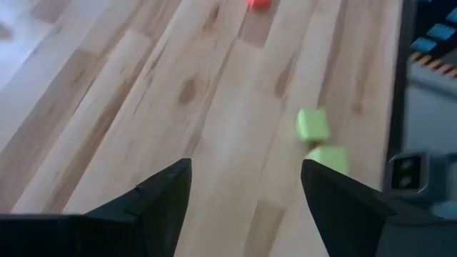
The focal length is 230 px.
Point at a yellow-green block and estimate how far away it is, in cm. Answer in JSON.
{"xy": [329, 155], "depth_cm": 23.7}
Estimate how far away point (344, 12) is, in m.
0.346
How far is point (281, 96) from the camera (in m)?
0.289
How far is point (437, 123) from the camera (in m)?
1.233
